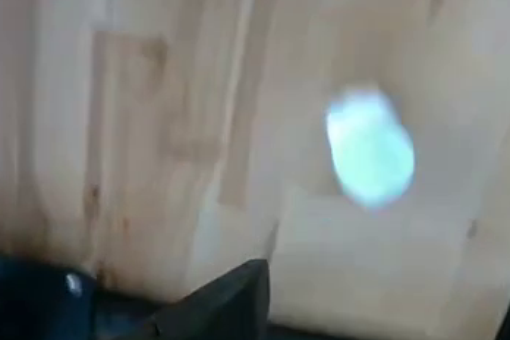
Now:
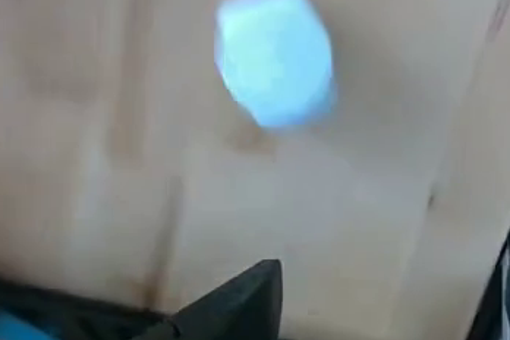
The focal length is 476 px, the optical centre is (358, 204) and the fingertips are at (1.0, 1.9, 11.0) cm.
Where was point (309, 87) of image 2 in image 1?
[398, 176]
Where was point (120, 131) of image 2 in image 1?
[232, 183]
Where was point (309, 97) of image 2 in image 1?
[398, 182]
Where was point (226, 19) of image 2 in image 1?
[331, 121]
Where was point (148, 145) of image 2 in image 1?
[253, 193]
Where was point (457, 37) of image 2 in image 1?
[495, 103]
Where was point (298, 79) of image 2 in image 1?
[390, 169]
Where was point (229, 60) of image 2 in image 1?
[340, 156]
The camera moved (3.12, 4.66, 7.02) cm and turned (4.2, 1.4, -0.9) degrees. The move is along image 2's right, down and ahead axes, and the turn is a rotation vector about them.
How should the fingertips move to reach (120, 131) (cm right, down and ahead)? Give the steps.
Same point in image 1: (232, 183)
Lens distortion: small
Corrected for the turn = (232, 183) rotated by (-4.2, -1.4, 0.9) degrees = (220, 216)
Shift in x = 220 - 120 = 100 px
Pixels from centre = 220 - 358 = -138 px
Depth = (focal length * move right - pixels from centre * move ahead) / shift = (476 * 3.12 - (-138) * 7.02) / 100 = (1485.12 - (-968.76)) / 100 = 2453.88 / 100 = 24.5 cm
Right of the camera = (x - centre x) * depth / focal length = (120 - 358) * 24.5 / 476 = -12.2 cm
Down from the camera = (y - centre y) * depth / focal length = (131 - 204) * 24.5 / 476 = -3.8 cm
Offset = (right, down, depth) - fingertips = (-12.2, -3.8, 24.5) - (1.0, 1.9, 11.0) = (-13.2, -5.7, 13.5) cm
If I closed now, would that point be between the fingertips? no
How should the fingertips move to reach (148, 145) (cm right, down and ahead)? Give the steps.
Same point in image 1: (253, 193)
Lens distortion: small
Corrected for the turn = (253, 193) rotated by (-4.2, -1.4, 0.9) degrees = (241, 226)
Shift in x = 241 - 148 = 93 px
Pixels from centre = 241 - 358 = -117 px
Depth = (focal length * move right - pixels from centre * move ahead) / shift = (476 * 3.12 - (-117) * 7.02) / 93 = (1485.12 - (-821.34)) / 93 = 2306.46 / 93 = 24.8 cm
Right of the camera = (x - centre x) * depth / focal length = (148 - 358) * 24.8 / 476 = -10.9 cm
Down from the camera = (y - centre y) * depth / focal length = (145 - 204) * 24.8 / 476 = -3.1 cm
Offset = (right, down, depth) - fingertips = (-10.9, -3.1, 24.8) - (1.0, 1.9, 11.0) = (-11.9, -5.0, 13.8) cm
If I closed now, would that point be between the fingertips? no
